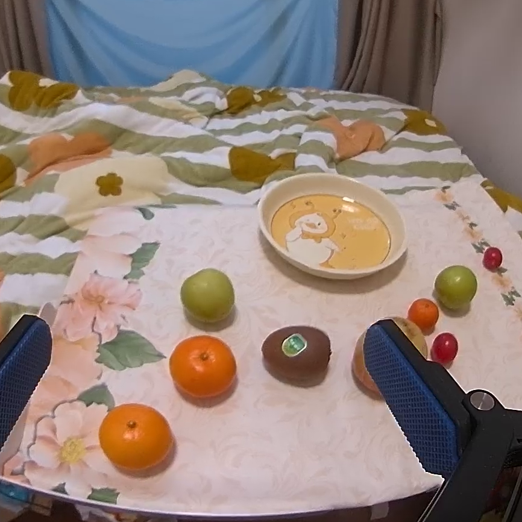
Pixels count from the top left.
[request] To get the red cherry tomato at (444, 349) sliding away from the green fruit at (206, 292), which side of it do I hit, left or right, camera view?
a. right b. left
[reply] b
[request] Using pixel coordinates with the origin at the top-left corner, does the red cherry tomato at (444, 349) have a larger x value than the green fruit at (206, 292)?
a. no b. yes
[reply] b
